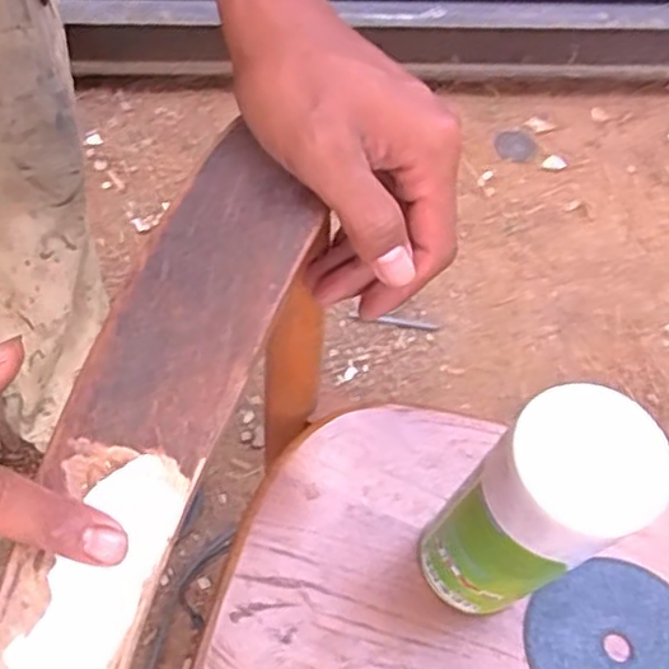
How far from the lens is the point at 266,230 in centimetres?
31.5

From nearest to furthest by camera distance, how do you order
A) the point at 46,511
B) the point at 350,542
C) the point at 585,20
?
the point at 46,511
the point at 350,542
the point at 585,20

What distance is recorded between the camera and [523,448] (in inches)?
13.27

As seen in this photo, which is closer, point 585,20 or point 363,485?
point 363,485

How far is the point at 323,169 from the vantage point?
0.304 m

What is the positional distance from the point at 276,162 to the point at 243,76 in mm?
36

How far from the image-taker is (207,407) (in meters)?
0.274

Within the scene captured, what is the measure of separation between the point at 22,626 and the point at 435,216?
220 mm

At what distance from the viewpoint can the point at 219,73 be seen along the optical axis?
134.2 centimetres

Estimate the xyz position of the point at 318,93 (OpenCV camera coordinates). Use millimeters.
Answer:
(-7, -91, 306)

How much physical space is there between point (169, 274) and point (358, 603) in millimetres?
262

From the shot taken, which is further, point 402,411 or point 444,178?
point 402,411

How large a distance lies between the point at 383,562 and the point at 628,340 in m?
0.797

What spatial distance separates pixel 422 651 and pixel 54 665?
28.7 cm

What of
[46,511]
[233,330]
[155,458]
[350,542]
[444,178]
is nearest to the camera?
[46,511]

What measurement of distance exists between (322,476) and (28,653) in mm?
291

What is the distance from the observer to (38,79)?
1.870 feet

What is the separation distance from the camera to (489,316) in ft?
3.848

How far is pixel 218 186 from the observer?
0.324m

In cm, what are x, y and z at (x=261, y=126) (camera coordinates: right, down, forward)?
(-3.0, -8.2, 31.7)

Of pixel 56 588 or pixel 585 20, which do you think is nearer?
pixel 56 588

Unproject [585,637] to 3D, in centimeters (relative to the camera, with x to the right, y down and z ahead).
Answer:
(14.5, 17.9, 48.2)

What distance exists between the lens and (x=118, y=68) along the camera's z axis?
1319 mm
